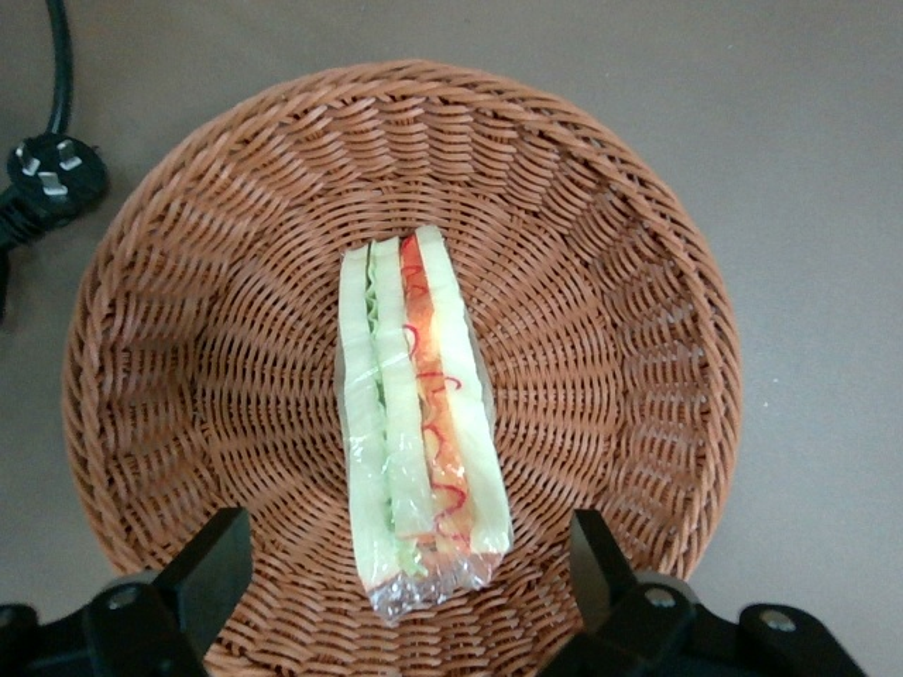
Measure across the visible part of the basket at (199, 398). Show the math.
Real size ≈ 28.7 cm
Edges: (65, 368), (738, 368)
Apparent size = 738 - 65 = 673 px
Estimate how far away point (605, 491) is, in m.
0.28
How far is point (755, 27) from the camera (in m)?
0.28
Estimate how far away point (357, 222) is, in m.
0.27
